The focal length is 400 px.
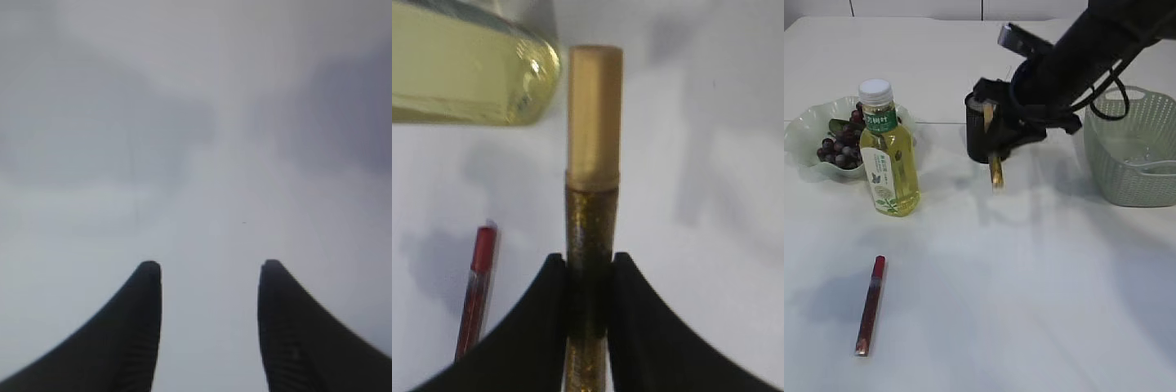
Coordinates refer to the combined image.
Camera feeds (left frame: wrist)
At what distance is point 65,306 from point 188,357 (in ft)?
0.258

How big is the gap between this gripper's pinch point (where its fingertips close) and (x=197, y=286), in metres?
0.119

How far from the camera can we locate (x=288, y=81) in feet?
0.721

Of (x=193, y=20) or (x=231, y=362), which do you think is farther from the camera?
(x=231, y=362)

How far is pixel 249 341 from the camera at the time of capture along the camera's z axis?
0.244 m

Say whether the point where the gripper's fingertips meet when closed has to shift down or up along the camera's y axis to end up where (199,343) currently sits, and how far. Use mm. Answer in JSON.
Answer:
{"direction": "down", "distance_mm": 60}

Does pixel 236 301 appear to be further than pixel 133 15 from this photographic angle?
Yes

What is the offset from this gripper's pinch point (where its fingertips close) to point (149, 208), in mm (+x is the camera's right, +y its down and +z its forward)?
(-30, -21, 107)

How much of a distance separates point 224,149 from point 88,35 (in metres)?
0.094

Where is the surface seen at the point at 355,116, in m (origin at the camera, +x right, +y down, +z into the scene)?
(0.090, -0.045, 0.224)

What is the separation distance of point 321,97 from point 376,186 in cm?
6.1

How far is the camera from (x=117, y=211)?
22.8 cm

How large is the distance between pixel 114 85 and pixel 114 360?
0.173 metres

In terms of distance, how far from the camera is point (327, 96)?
0.728 ft

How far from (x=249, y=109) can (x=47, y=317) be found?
16.6cm

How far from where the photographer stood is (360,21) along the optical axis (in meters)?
0.216

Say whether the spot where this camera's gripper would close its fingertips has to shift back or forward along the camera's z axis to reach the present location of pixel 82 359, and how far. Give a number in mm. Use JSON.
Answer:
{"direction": "back", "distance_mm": 49}

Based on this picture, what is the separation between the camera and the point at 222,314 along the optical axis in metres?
0.241

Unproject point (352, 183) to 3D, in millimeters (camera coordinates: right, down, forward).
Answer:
(90, -7, 231)

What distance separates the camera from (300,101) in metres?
0.222

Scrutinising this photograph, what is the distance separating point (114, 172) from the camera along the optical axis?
0.737ft

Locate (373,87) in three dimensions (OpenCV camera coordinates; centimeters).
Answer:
(9.9, -6.0, 22.2)

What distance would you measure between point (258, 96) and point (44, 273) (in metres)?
0.157

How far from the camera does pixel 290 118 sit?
0.223 meters
